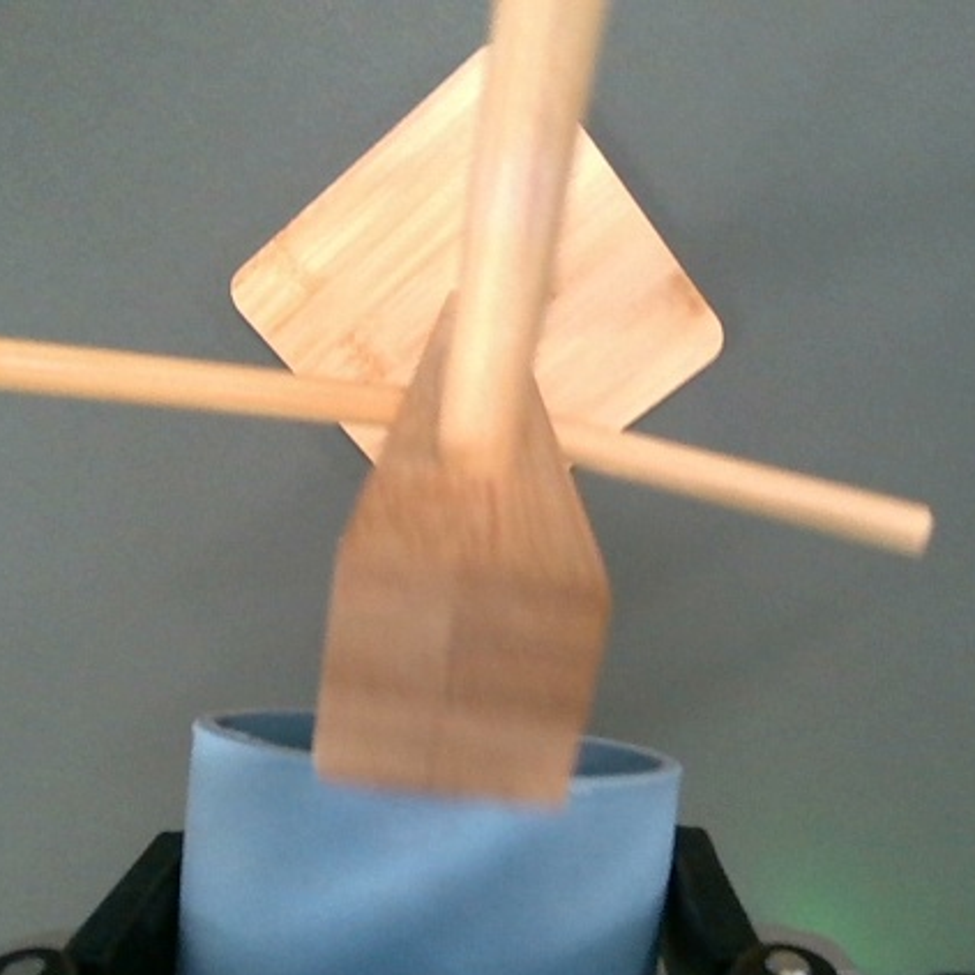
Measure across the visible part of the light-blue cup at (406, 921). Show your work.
Physical size ≈ 6.8 cm
Endpoints: (180, 905), (656, 939)
Apparent size = √((656 - 180)² + (939 - 905)²) = 477 px
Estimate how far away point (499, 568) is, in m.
0.08
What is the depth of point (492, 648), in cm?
8.0
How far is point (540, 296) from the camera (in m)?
0.09
